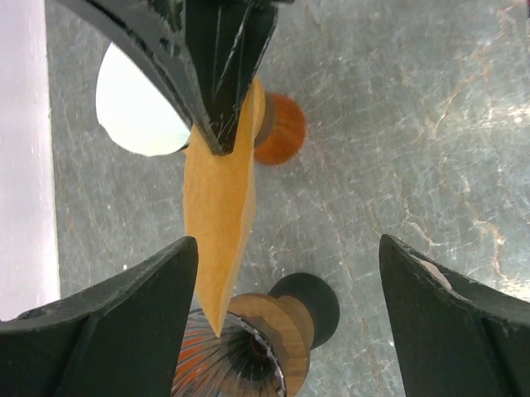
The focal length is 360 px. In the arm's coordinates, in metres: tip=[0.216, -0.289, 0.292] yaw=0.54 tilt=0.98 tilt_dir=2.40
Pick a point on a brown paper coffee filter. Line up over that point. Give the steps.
Brown paper coffee filter: pixel (219, 178)
Going straight down, the gripper lands at: (386, 224)
Gap right in the image ≈ -0.051 m
Gap up in the image ≈ 0.032 m
Image right, in the arm's axes = (cos(yaw), sin(yaw)) = (cos(0.54), sin(0.54)) = (0.858, 0.514)
Image up, in the arm's axes = (-sin(yaw), cos(yaw)) = (-0.514, 0.858)
Move = gap right × image right + gap up × image up = -0.051 × (0.858, 0.514) + 0.032 × (-0.514, 0.858) = (-0.060, 0.001) m
Target = tip + move = (0.216, -0.289) + (-0.060, 0.001) = (0.156, -0.288) m
Length of the move = √((-0.060)² + 0.001²) = 0.060 m
Lined up to begin with (within 0.02 m)? 0.060 ≥ 0.02, so no
